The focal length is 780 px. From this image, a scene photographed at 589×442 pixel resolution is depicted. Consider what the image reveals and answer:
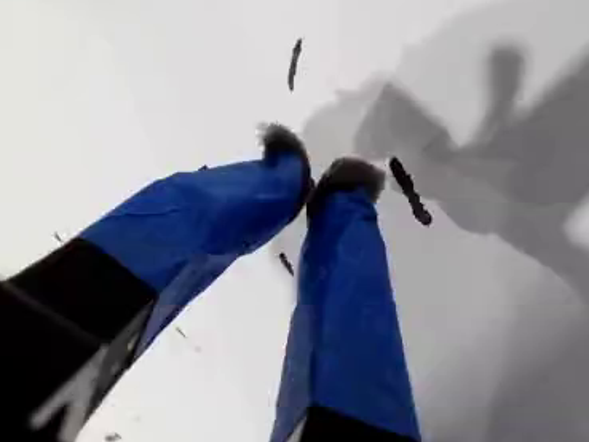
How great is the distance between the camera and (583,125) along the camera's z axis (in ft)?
0.487

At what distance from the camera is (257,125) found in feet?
0.618

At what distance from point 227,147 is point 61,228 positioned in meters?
0.071

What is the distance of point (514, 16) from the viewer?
0.493ft

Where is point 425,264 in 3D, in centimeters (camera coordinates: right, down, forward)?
(2.9, 1.0, 17.3)

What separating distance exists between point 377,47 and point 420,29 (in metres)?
0.010

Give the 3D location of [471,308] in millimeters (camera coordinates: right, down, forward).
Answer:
(39, 19, 169)

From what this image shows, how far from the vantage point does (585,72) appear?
146 mm

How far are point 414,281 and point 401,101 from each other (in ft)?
0.132

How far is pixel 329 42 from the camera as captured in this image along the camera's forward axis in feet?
0.568

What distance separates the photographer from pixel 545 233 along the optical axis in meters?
0.157

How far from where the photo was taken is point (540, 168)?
155 millimetres

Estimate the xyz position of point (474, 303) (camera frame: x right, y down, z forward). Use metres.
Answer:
(0.039, 0.018, 0.168)

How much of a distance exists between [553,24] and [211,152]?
0.287ft

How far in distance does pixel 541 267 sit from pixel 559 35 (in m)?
0.045

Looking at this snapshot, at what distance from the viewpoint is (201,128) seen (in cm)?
19.8

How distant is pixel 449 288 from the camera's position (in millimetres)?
171

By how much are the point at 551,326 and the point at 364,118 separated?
59 mm
